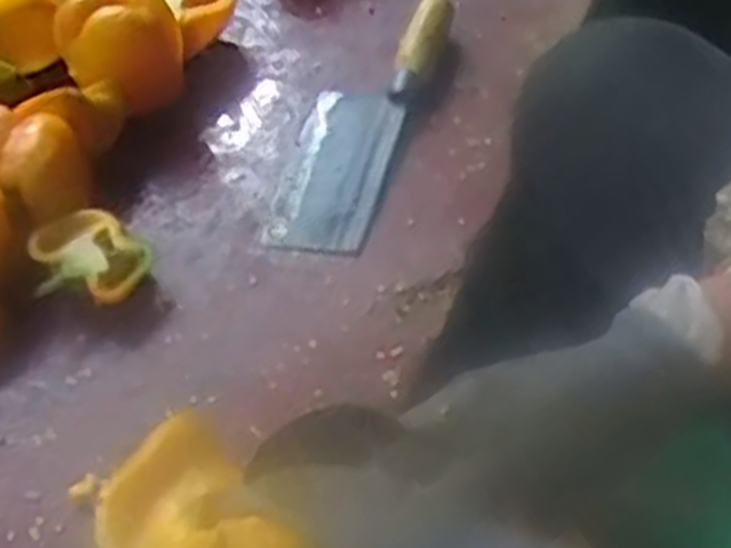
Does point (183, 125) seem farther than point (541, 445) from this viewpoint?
Yes

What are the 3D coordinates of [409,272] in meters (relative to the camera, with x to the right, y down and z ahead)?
(0.026, -0.001, 0.618)

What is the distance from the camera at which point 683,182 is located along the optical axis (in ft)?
1.98

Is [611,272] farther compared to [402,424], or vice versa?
[611,272]

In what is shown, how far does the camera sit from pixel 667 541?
512 mm

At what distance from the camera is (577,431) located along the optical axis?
41.8 centimetres

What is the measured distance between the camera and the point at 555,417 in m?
0.41

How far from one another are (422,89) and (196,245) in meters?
0.19

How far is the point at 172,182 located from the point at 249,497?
14.90 inches

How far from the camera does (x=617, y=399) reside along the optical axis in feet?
1.37

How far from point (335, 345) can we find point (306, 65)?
0.26 metres

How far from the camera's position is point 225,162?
716mm

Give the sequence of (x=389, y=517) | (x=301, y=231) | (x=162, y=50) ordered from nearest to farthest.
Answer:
1. (x=389, y=517)
2. (x=301, y=231)
3. (x=162, y=50)

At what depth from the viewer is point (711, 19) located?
109.7 centimetres

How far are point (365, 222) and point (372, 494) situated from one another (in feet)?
0.92

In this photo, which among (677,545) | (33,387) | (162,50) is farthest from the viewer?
(162,50)

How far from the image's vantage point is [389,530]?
37.7cm

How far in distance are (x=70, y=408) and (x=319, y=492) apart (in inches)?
9.84

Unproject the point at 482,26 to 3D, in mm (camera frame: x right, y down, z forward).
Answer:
(86, -180, 761)

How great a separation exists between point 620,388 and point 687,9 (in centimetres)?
78.6

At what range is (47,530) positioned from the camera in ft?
1.75

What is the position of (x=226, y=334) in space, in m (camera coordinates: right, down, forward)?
(-0.080, 0.035, 0.611)

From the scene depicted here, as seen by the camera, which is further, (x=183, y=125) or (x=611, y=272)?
(x=183, y=125)
